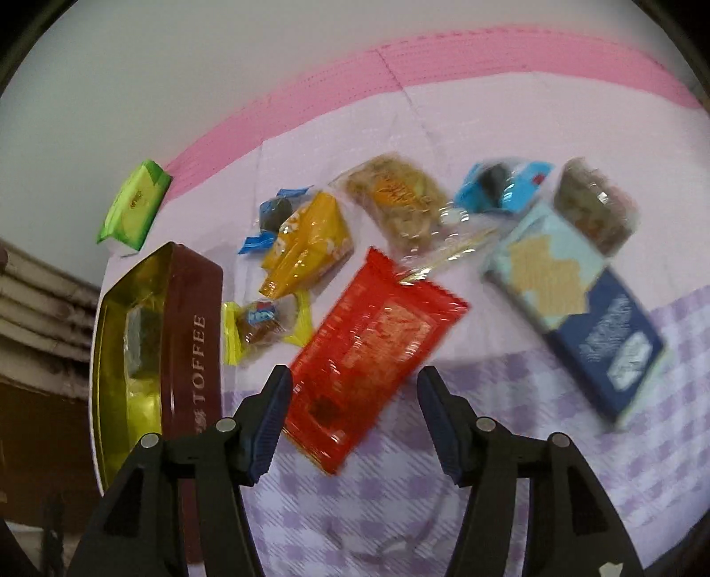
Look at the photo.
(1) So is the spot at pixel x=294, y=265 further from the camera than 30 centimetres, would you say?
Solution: No.
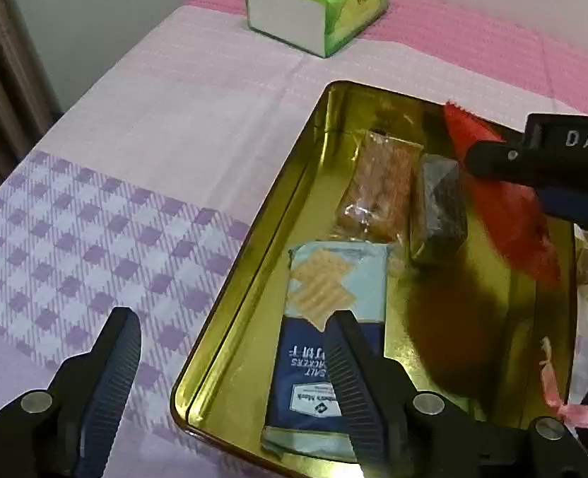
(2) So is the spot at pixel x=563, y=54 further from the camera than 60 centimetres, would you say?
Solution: No.
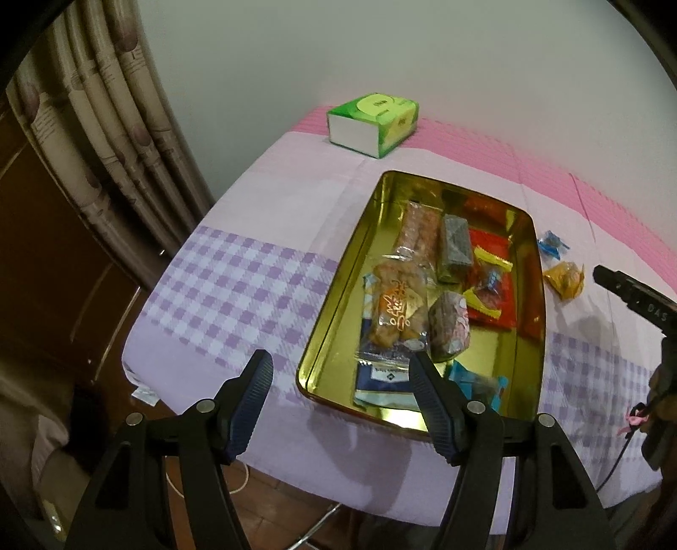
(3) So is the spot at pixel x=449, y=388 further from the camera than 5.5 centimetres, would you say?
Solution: Yes.
